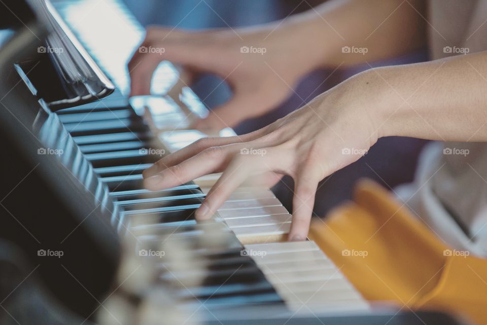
- What's the spatial distance between the black piano key near column 148, row 192 and the white piano key near column 319, row 295? A rough figure will do. Say it as you would aloud.
- sixteen centimetres
- What's the spatial distance between pixel column 153, row 177 and pixel column 398, row 78? A rough figure will do. Say it as you would aloud.
- twenty-two centimetres
- What's the spatial distance between pixel column 267, row 273 and pixel column 438, row 132? A rough figure will do. Say it as you would aloud.
- twenty-six centimetres
- Tell me the depth offset from the white piano key near column 319, row 295 to the black piano key near column 148, row 192. A rough figure will do. Say it as you would aloud.
- nine centimetres
